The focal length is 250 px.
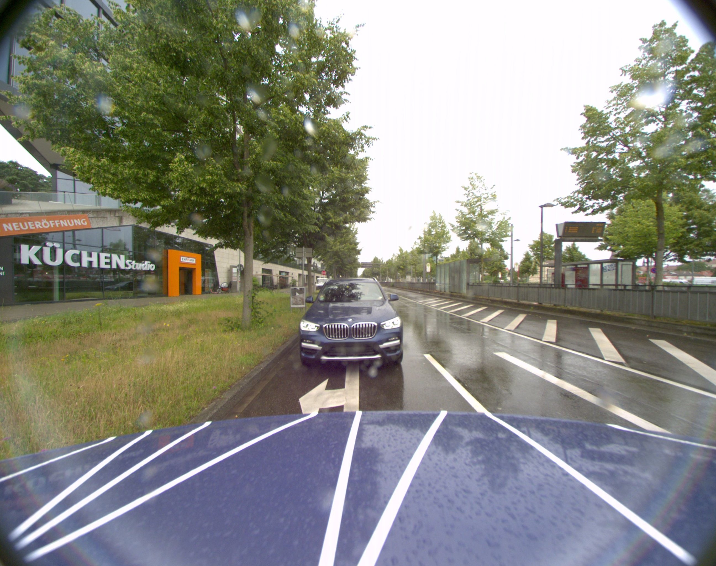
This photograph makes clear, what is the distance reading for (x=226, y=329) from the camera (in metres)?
7.60

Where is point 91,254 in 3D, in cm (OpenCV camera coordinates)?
(-1625, -189, 1524)

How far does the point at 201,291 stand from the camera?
83.0 ft

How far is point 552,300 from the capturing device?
34.3 feet

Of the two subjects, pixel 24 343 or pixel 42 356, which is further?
pixel 24 343

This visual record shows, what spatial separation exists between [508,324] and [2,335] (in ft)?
47.1

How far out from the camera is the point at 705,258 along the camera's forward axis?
79.3 feet

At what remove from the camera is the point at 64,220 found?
14033 millimetres

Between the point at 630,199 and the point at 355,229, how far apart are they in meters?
29.2

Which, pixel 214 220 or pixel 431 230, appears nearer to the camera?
pixel 214 220

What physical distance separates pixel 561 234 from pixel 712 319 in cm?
535

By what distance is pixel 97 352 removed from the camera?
5.16 meters

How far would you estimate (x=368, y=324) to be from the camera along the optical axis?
4.20 metres

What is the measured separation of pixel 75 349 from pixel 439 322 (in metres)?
10.0

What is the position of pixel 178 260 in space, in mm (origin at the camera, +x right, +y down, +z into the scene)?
(-15901, -2192, 22108)

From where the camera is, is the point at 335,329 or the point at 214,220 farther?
the point at 214,220

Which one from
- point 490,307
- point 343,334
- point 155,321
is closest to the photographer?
point 343,334

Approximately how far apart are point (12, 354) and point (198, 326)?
11.4 feet

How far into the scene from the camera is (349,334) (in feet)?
12.6

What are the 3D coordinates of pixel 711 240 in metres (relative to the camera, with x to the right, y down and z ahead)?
(30.49, -3.89, 21.76)

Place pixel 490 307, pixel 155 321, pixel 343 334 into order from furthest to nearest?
pixel 490 307 → pixel 155 321 → pixel 343 334

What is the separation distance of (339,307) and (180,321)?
5.97 meters

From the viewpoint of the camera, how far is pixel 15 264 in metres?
12.2
